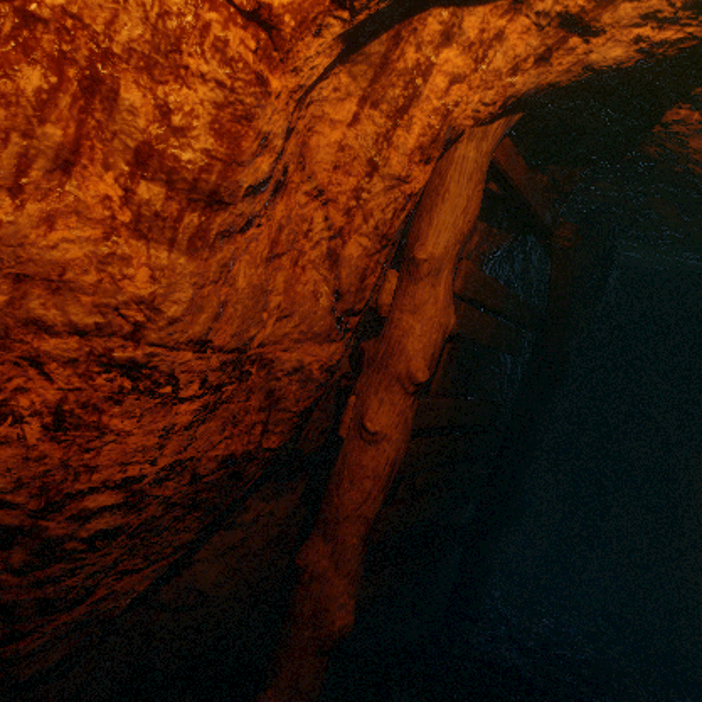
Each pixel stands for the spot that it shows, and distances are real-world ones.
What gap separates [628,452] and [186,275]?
253 inches

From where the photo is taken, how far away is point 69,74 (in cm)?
178

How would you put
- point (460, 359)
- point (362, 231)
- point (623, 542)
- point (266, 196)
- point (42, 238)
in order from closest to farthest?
point (42, 238) < point (266, 196) < point (362, 231) < point (460, 359) < point (623, 542)

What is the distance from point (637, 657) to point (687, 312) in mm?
4097

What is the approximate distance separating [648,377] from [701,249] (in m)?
2.09

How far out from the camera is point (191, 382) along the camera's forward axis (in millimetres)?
2446

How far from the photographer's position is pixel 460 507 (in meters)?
5.45

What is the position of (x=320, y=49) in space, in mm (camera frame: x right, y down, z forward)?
(-106, -1122, 1972)

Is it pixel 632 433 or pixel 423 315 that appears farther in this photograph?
pixel 632 433

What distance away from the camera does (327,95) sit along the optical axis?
2411 millimetres

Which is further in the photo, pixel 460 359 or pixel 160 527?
pixel 460 359

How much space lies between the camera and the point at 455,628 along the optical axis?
5.44 metres

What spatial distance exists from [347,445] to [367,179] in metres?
1.38

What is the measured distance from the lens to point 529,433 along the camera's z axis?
572cm

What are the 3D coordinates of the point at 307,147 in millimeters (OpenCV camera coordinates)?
(-191, -945, 2482)

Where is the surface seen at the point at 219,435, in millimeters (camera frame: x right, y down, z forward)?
(-641, 414, 2842)

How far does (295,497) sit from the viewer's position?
13.4 feet

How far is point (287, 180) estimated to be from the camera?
8.05 feet

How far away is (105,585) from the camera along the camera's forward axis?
2.86 meters

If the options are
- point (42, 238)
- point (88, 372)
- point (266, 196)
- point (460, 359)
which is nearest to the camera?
point (42, 238)

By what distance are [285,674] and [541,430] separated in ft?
12.3

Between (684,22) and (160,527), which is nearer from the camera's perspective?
(684,22)

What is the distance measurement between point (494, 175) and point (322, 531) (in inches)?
89.9
